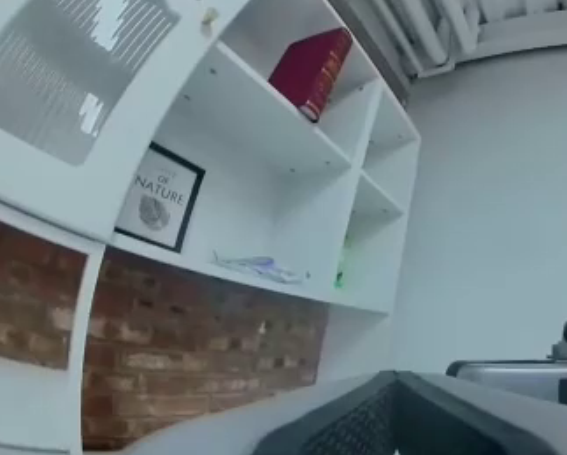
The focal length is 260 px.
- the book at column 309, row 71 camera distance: 54.9 centimeters
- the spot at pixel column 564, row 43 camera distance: 69.0 centimeters
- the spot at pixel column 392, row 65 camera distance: 130.9 centimeters
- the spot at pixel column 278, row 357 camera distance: 84.2 centimeters
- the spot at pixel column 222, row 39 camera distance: 65.5 centimeters
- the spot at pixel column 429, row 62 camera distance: 112.5 centimeters
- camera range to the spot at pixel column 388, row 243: 79.6 centimeters
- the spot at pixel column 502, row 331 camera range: 67.1 centimeters
